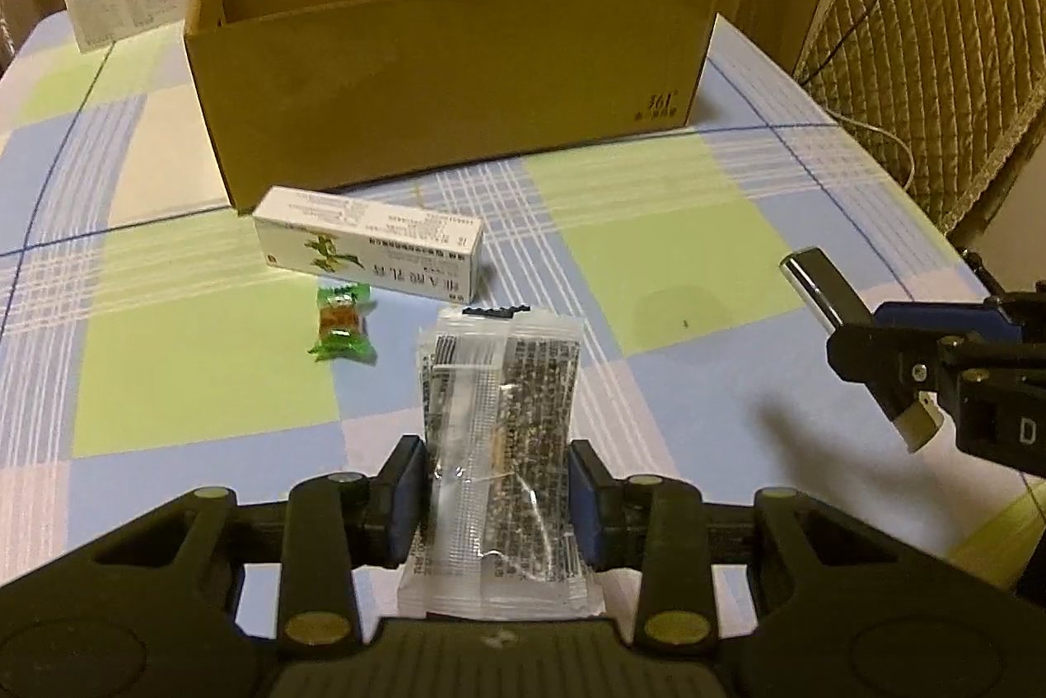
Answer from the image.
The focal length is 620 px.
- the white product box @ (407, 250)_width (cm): 4
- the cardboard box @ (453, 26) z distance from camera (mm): 317
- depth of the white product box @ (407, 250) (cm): 31
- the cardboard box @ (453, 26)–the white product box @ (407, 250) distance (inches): 5
